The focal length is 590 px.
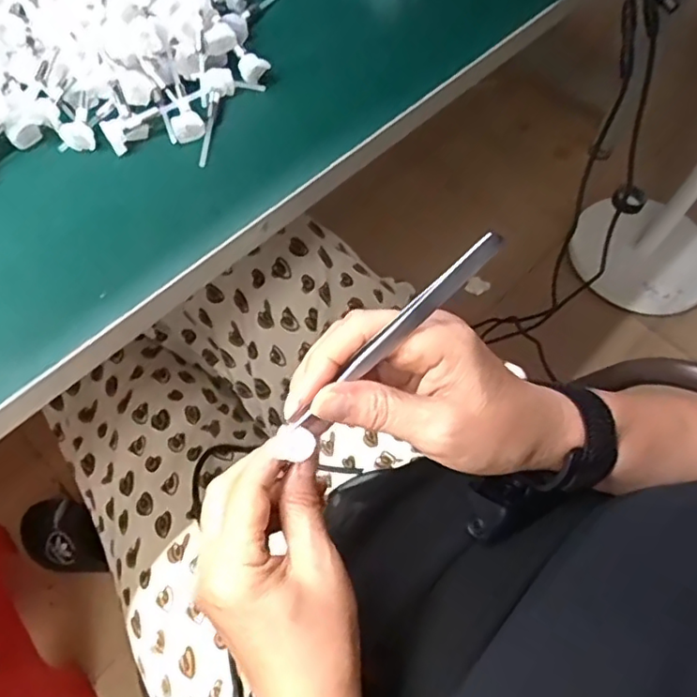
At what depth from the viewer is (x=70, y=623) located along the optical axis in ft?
2.947

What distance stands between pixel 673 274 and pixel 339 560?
1.070 m

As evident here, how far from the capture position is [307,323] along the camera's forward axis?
0.492 meters

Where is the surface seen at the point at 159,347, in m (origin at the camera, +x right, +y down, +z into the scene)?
(-0.179, 0.000, 0.555)

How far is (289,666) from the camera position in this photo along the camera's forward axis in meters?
0.242

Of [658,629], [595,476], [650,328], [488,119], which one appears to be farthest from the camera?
[488,119]

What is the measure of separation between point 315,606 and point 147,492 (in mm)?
254

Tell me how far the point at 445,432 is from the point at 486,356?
4.3 cm

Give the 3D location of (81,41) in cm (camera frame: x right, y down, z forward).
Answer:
(-16.4, -18.8, 36.8)

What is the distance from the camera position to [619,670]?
0.754 feet

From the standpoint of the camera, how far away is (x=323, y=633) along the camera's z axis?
0.818 ft

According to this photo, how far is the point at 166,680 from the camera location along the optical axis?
39.8cm

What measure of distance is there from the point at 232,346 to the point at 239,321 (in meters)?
0.027

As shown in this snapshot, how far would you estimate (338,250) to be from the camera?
1.733ft

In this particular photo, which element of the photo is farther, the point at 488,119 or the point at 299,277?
the point at 488,119

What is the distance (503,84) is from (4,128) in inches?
43.67

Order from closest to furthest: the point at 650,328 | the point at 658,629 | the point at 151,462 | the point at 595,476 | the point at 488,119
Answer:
the point at 658,629 < the point at 595,476 < the point at 151,462 < the point at 650,328 < the point at 488,119

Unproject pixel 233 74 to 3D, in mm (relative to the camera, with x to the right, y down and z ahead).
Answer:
(-74, -175, 383)

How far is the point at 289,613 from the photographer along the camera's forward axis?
24.7cm

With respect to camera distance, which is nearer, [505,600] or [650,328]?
[505,600]

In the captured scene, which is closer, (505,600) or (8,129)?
(505,600)

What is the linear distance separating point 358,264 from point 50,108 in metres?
0.263

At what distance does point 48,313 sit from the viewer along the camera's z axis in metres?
0.306
